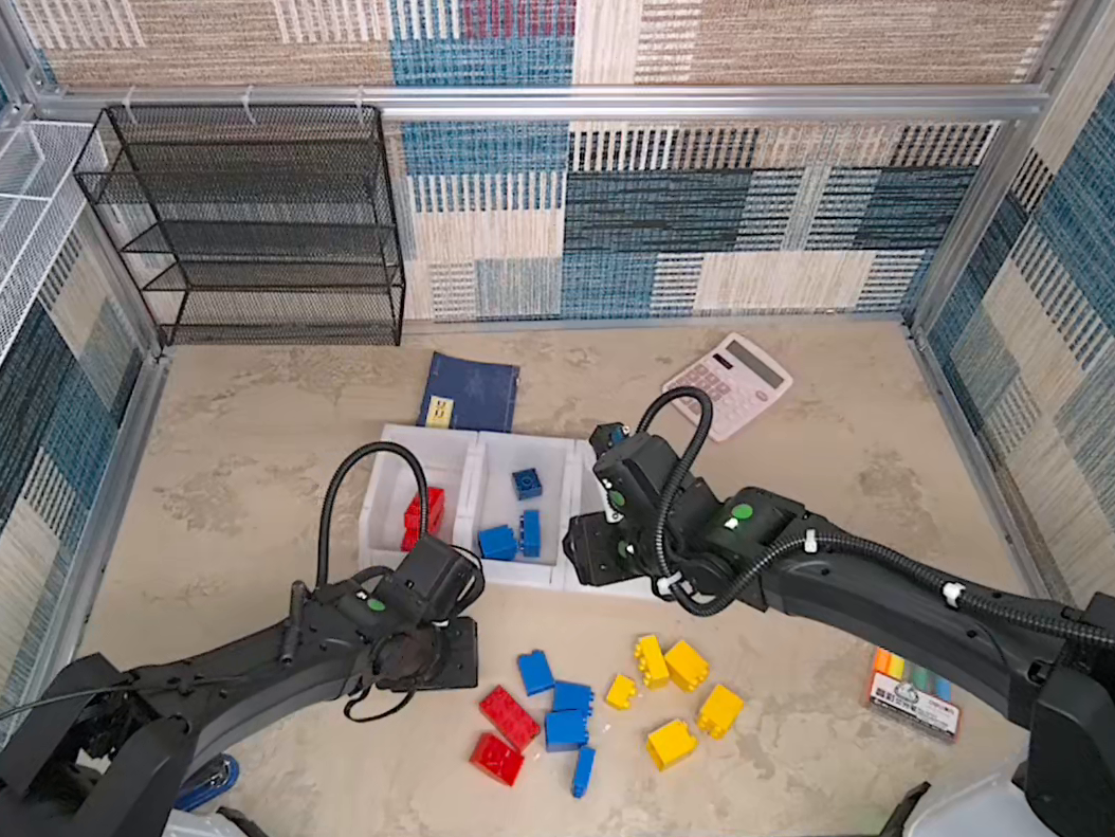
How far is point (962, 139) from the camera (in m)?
1.04
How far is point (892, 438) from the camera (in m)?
1.10
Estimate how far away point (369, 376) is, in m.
1.17
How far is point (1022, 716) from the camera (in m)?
0.47
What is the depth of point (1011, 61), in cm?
95.4
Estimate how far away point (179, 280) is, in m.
1.16
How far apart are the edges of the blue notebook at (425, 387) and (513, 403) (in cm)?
12.7
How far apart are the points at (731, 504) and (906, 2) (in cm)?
65.1
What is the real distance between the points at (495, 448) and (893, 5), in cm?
67.9
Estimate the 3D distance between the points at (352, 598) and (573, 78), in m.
0.66
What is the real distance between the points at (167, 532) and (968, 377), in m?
1.12
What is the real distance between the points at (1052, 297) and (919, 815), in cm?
65.6
